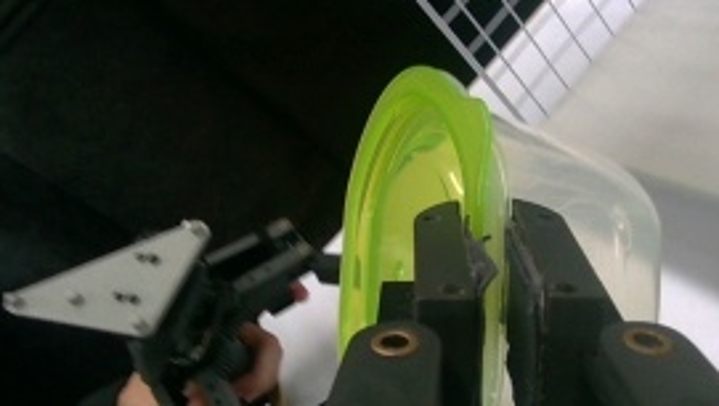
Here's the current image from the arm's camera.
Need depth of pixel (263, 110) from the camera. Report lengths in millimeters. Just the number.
1262
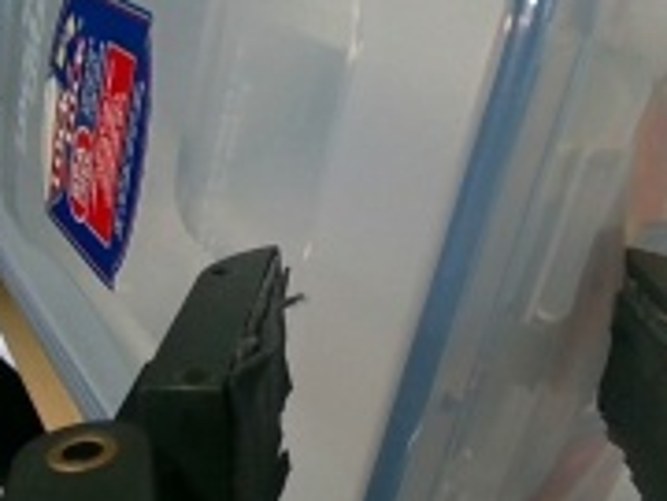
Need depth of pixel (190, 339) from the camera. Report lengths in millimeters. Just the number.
79
